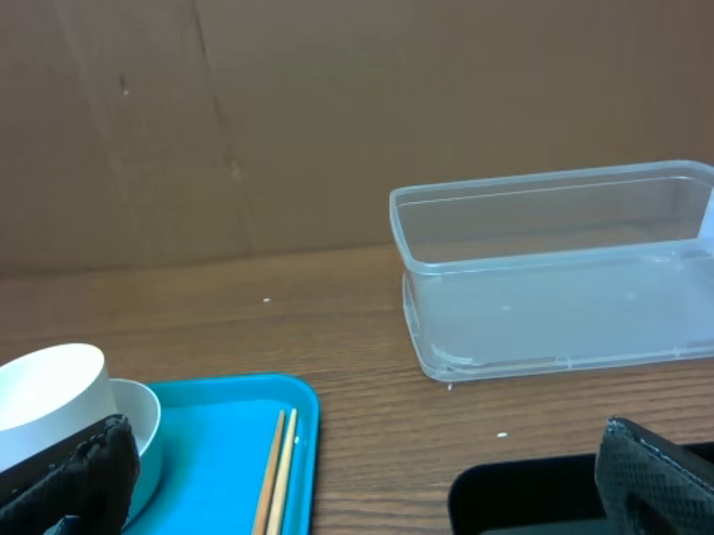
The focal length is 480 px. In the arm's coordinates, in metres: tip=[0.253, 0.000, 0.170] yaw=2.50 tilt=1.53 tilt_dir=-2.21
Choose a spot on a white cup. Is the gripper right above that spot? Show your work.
White cup: at (46, 384)
Going straight down, the gripper lands: below the image
Gap right in the image ≈ -0.209 m
Gap up in the image ≈ 0.162 m
Image right, in the arm's axes = (cos(yaw), sin(yaw)) = (cos(2.50), sin(2.50)) = (-0.801, 0.598)
Image up, in the arm's axes = (-sin(yaw), cos(yaw)) = (-0.598, -0.801)
Move = gap right * image right + gap up * image up = -0.209 * (-0.801, 0.598) + 0.162 * (-0.598, -0.801) = (0.071, -0.255) m
Target = tip + move = (0.253, 0.000) + (0.071, -0.255) = (0.324, -0.255) m
Length of the move = sqrt(0.071^2 + (-0.255)^2) = 0.265 m
Lined up (within 0.02 m)? 0.265 >= 0.02, so no
